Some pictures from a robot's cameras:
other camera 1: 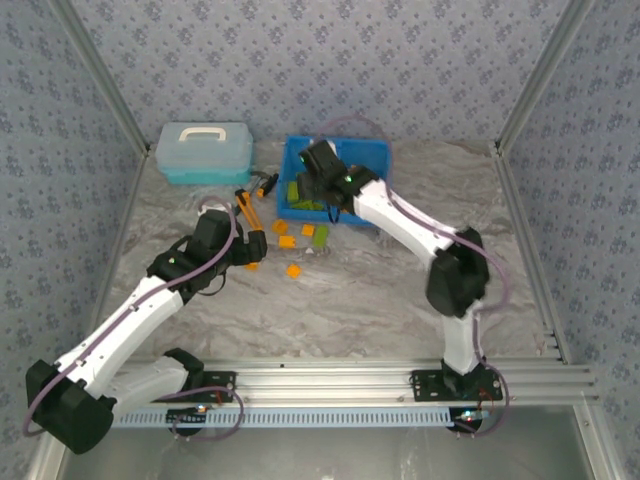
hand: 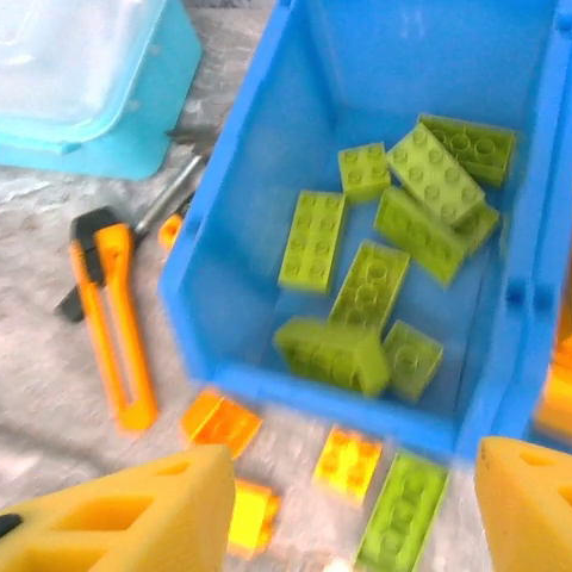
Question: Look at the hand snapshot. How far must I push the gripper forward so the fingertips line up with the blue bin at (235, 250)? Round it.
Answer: 15 centimetres

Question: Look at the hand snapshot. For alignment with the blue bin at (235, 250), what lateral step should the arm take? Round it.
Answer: 6 centimetres to the left

